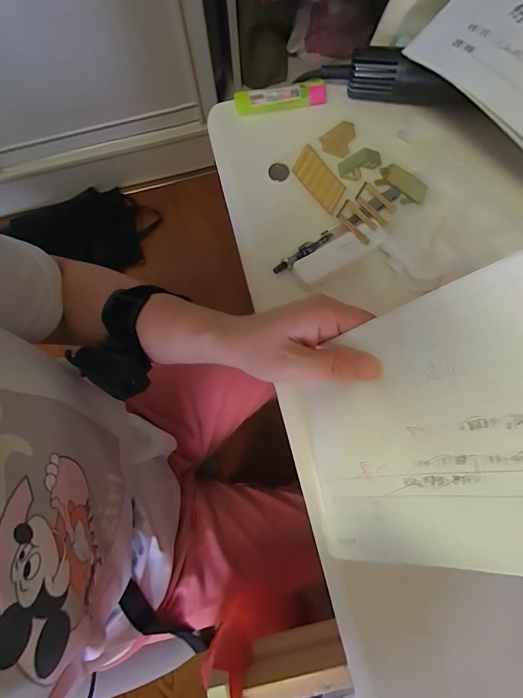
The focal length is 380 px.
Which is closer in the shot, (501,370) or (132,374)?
(501,370)

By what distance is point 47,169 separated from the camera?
1.04 metres

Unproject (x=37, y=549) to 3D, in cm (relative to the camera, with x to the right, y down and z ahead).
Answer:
(-14.0, 12.5, 23.8)

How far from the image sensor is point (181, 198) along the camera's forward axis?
4.017 feet

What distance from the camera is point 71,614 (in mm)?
245

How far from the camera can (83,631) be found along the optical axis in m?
0.27

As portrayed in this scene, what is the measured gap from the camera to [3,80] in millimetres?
802

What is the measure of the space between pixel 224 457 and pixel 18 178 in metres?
0.94

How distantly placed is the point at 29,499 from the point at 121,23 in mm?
812

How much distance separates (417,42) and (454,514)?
0.31m

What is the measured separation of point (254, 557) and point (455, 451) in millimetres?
411

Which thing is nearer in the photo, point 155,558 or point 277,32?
point 155,558

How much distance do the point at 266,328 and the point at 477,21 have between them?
0.26m

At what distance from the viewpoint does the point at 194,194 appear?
1.23 meters

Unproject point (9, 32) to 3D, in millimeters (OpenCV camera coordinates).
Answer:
(-455, -571, 687)

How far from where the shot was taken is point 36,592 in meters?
0.23

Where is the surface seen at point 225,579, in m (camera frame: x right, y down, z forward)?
(-0.047, 0.297, 0.491)

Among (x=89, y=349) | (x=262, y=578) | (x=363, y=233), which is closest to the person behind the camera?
(x=363, y=233)

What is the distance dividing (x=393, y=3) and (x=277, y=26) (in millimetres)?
877

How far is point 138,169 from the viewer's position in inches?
44.00

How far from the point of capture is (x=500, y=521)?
175mm

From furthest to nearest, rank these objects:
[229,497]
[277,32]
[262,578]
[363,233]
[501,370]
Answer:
[277,32] → [229,497] → [262,578] → [363,233] → [501,370]

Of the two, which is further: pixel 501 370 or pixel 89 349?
pixel 89 349
